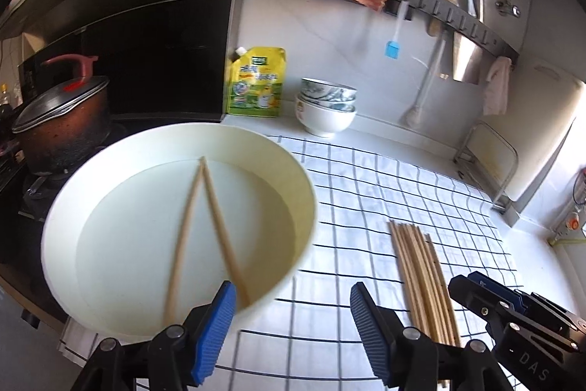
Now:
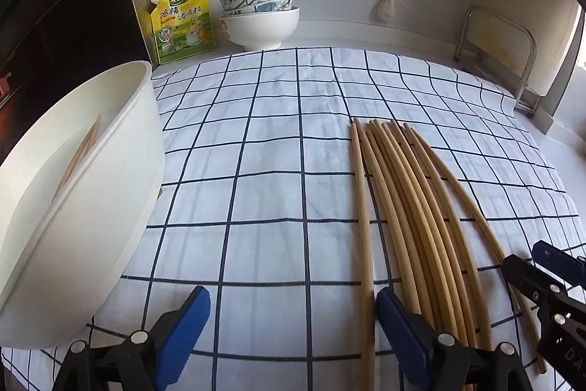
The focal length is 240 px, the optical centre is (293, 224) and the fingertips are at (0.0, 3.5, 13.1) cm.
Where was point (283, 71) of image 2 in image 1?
[345, 168]
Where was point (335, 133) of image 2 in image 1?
[383, 229]
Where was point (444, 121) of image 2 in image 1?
[440, 224]
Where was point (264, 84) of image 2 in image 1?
[334, 177]
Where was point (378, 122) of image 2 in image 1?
[406, 225]
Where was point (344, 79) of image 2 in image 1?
[383, 183]
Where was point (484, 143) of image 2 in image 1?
[462, 239]
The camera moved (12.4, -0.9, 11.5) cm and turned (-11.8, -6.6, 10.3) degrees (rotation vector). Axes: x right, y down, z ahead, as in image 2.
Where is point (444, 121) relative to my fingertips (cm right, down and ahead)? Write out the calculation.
Match in image 1: (440, 224)
Lens distortion: too large to triangulate
Estimated depth ≈ 20.8 cm
Right of the camera ≈ 16.7 cm
Down from the camera ≈ -11.4 cm
Offset = (right, down, depth) - fingertips = (16.7, -11.4, 20.8) - (0.0, 3.5, 13.1) = (16.7, -14.9, 7.7) cm
If I closed now, would that point be between the fingertips? no
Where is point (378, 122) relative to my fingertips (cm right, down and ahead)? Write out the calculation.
Match in image 1: (406, 225)
Lens distortion: too large to triangulate
Estimated depth ≈ 18.7 cm
Right of the camera ≈ 7.4 cm
Down from the camera ≈ -9.0 cm
Offset = (right, down, depth) - fingertips = (7.4, -9.0, 18.7) - (0.0, 3.5, 13.1) = (7.4, -12.5, 5.6) cm
If I closed now, would that point be between the fingertips? no
